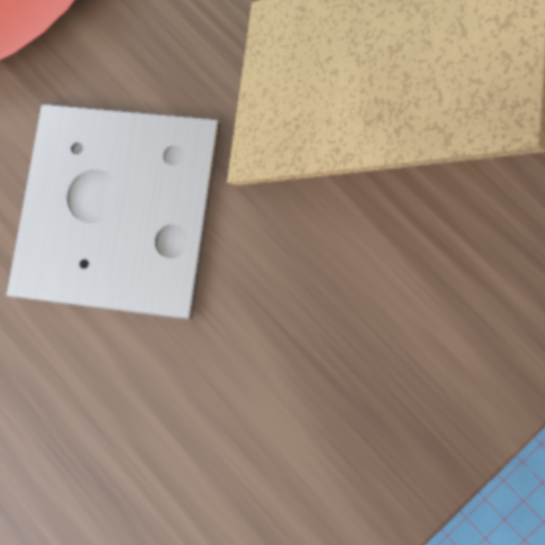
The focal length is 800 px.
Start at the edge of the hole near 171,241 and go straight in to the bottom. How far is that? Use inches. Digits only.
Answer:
0.2
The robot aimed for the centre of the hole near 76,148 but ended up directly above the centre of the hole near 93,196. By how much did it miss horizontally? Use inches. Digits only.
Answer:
1.0
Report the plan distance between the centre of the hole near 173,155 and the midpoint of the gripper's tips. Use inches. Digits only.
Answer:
5.2
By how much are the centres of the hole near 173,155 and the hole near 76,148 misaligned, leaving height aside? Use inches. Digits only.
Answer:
1.8
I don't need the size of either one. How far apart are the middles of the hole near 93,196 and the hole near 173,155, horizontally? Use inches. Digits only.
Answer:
1.6
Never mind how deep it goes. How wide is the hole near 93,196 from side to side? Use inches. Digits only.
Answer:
1.0
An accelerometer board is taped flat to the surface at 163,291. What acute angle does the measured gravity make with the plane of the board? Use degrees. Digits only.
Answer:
90
